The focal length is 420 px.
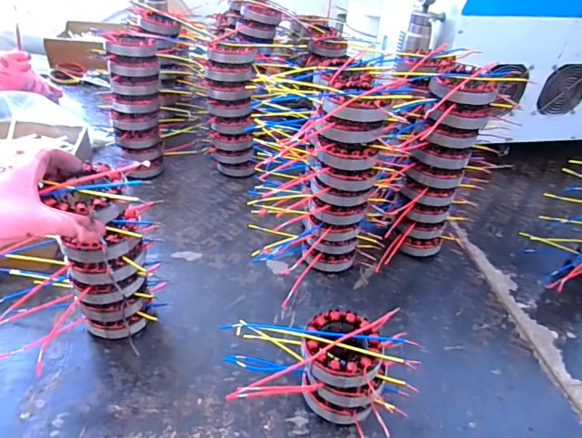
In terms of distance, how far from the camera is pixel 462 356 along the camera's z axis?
1.862 ft

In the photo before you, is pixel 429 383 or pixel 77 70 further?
pixel 77 70

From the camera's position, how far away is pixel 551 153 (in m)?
1.065

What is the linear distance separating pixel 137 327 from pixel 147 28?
0.620m

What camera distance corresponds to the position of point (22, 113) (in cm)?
78.2

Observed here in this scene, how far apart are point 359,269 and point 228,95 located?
0.390 metres

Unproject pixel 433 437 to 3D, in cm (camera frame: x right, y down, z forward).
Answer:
(15.7, 24.2, 47.8)

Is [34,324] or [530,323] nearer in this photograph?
[34,324]

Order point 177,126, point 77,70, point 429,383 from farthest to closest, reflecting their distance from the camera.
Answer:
point 77,70
point 177,126
point 429,383

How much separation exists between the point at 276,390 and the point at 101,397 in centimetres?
20.0

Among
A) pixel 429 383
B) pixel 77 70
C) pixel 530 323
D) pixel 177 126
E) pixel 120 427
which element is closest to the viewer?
pixel 120 427

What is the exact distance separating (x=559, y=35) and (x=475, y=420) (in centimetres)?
75.4

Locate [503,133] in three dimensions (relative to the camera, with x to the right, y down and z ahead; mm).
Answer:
(478, -194, 963)

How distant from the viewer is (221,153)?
2.749 ft

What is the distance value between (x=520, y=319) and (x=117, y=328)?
557 millimetres

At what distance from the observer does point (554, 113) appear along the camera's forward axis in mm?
950

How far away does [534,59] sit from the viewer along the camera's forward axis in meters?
0.857

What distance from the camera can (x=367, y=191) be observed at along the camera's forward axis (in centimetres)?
58.3

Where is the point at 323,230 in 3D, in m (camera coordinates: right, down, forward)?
(0.047, 0.017, 0.629)

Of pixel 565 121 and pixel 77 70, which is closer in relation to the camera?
pixel 565 121

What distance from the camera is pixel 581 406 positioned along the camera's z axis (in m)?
0.521

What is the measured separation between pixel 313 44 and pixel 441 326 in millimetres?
631

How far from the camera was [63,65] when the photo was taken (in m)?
1.133
